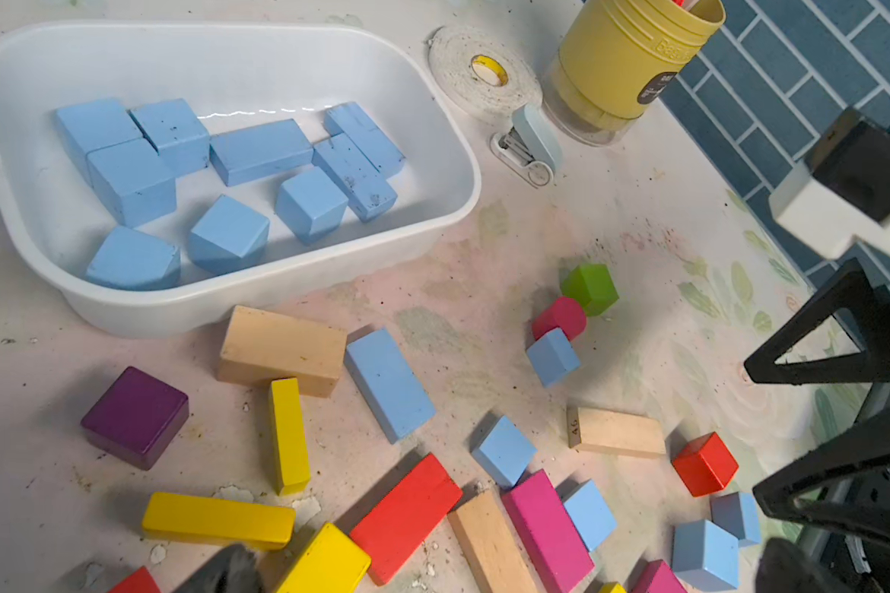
Viewing this photo upside down, on which side of the tape roll does the purple cube at (x=133, y=423) appear: right or left?
right
Suppose the robot picks up the tape roll, then the blue cube at (x=133, y=182). Which way does its hand move between the picks, left or right?
left
By the rule that equal-sized things look smaller with distance, which of two equal-sized objects at these positions would seem smallest, the tape roll or the purple cube at (x=133, y=423)?
the tape roll
If they were matching objects, which would take up more pixels in this wrist-camera shot, the blue cube at (x=133, y=182) or the tape roll?
the blue cube
Counting pixel columns from the left edge, does the blue cube at (x=133, y=182) come after the middle column?
no
